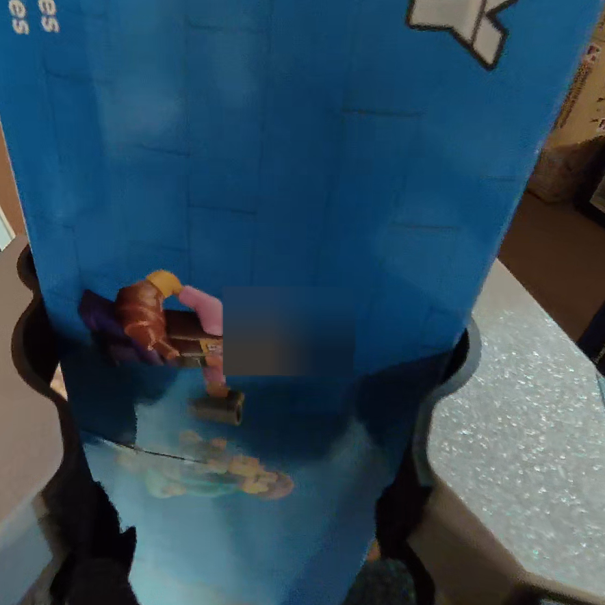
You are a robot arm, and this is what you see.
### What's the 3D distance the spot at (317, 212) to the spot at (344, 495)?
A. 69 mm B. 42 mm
A

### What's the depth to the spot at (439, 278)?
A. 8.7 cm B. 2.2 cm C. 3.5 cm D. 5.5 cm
A

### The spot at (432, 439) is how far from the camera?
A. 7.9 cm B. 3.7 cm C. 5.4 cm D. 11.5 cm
A

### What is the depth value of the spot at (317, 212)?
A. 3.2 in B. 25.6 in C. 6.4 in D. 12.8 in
A

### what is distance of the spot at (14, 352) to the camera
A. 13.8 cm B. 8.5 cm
B

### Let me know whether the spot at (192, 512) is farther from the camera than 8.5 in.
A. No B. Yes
A

